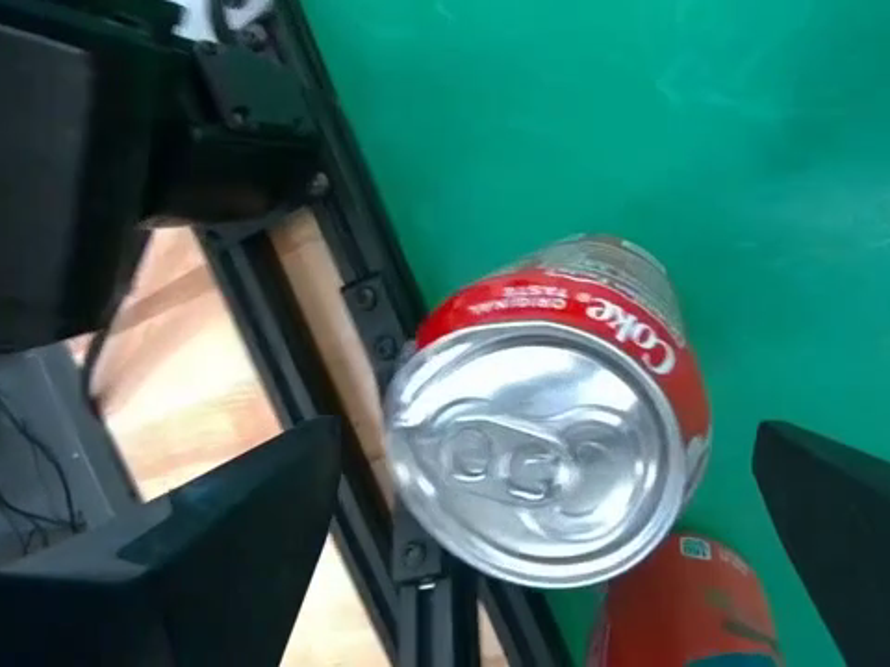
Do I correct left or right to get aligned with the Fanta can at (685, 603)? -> right
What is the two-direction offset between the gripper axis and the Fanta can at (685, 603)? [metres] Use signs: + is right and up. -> 0.049, -0.085
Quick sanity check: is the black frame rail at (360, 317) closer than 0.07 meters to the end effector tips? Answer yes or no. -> no
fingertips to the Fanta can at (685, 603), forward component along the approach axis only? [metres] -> 0.050
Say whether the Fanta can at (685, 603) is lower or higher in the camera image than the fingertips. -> lower
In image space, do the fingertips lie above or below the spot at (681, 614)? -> above
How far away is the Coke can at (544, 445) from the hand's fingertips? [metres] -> 0.004
